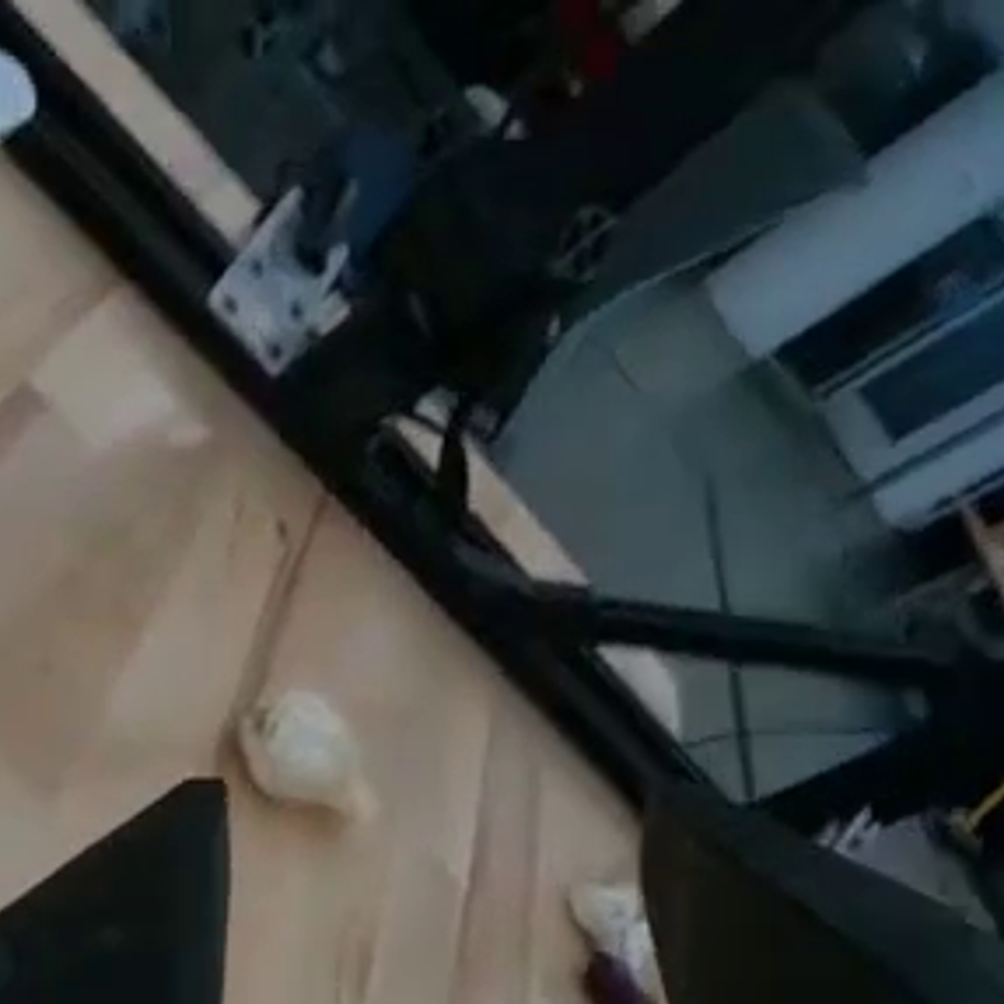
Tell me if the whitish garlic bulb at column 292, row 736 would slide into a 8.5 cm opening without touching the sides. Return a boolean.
True

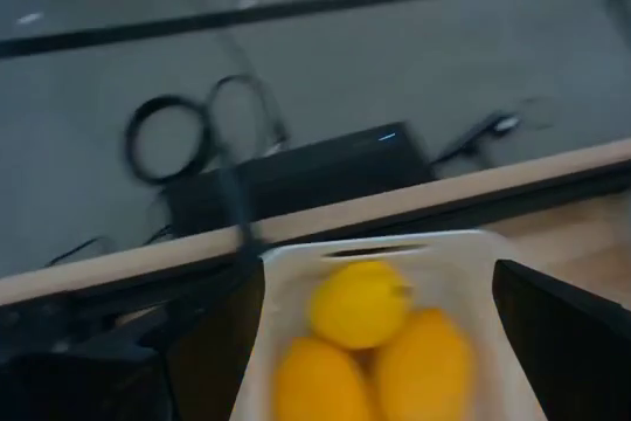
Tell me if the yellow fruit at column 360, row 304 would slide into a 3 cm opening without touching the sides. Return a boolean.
False

